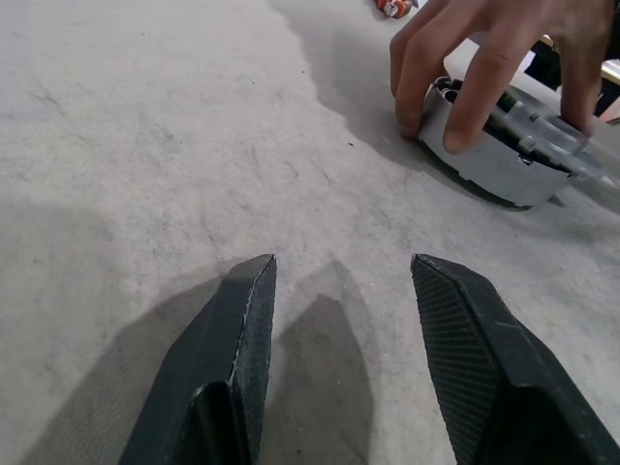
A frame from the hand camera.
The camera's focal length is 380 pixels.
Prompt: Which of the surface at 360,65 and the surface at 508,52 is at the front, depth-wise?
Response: the surface at 508,52

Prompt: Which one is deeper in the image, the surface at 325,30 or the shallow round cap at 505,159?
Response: the surface at 325,30

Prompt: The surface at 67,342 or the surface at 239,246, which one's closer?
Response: the surface at 67,342

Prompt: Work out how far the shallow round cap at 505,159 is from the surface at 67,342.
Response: approx. 19.5 cm

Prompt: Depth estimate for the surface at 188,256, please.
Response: approx. 10.6 cm

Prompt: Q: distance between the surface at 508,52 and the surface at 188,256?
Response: approx. 16.5 cm

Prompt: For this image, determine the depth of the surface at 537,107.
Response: approx. 21.5 cm

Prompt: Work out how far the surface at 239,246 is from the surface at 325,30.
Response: approx. 26.8 cm

